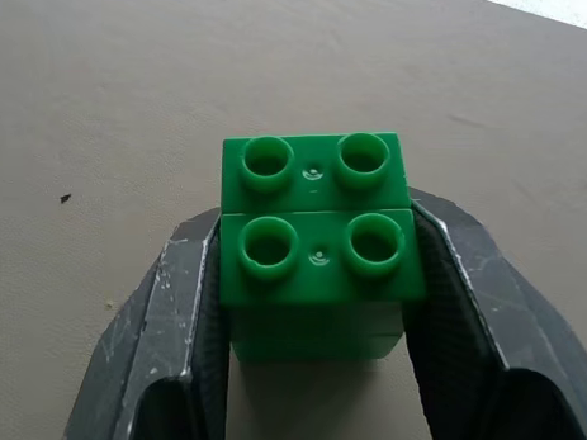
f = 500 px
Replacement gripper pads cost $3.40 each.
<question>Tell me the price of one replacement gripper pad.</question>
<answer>$3.40</answer>
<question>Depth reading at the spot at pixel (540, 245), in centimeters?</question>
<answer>Roughly 11.8 cm</answer>
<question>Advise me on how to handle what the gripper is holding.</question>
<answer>Keep a steady, even squeeze on both sides so the green toy bricks stay together and don't slip, then lower them gently before letting go.</answer>
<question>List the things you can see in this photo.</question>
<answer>Green studded toy bricks, two dark gripper fingers and a plain greyish-beige surface with a small dark speck on it.</answer>
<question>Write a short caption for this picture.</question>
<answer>A dark two-fingered gripper holds green studded toy bricks above a plain surface.</answer>
